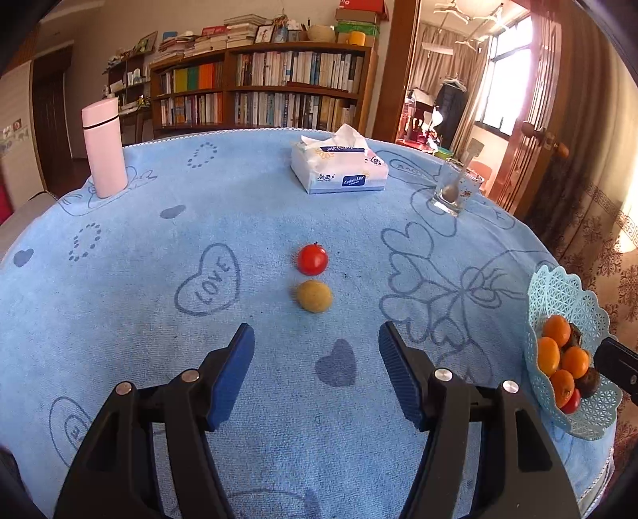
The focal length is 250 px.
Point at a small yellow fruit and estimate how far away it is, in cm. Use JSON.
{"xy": [313, 294], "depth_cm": 18.4}
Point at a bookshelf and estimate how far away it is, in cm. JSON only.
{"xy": [229, 90], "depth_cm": 113.6}
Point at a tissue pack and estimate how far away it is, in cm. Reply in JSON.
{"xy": [342, 163], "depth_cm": 30.8}
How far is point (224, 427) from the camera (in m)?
0.119
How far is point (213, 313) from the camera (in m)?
0.179
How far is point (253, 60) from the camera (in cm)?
100.6
